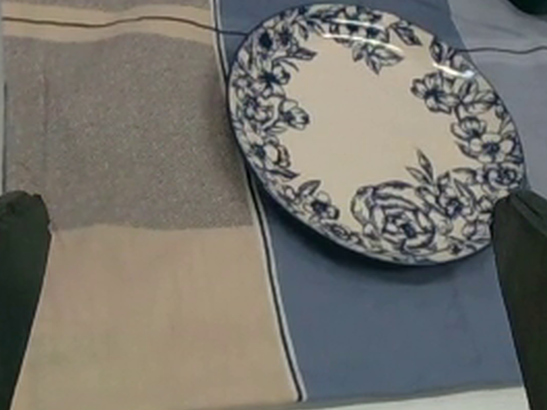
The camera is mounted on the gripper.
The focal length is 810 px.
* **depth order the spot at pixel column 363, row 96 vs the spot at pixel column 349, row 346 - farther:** the spot at pixel column 363, row 96
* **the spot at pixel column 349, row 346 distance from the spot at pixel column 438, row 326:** 0.062 meters
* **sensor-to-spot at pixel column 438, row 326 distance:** 0.492 meters
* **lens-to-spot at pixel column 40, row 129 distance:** 0.479 meters
